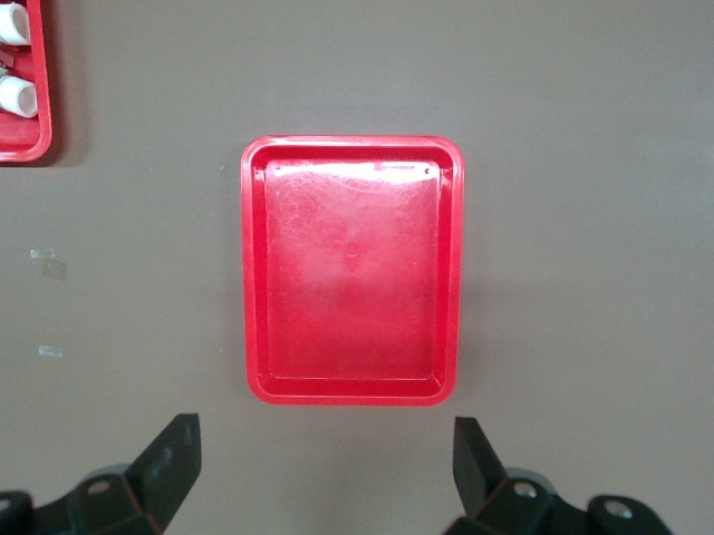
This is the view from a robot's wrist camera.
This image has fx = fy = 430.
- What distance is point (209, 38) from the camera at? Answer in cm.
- It's 52.0 cm away.
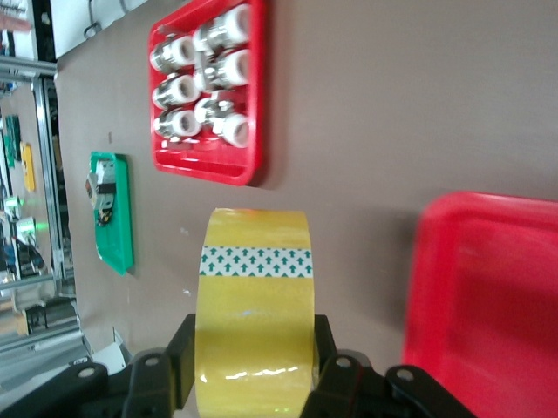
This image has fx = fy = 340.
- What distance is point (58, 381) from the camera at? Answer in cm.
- It's 10.4 cm away.
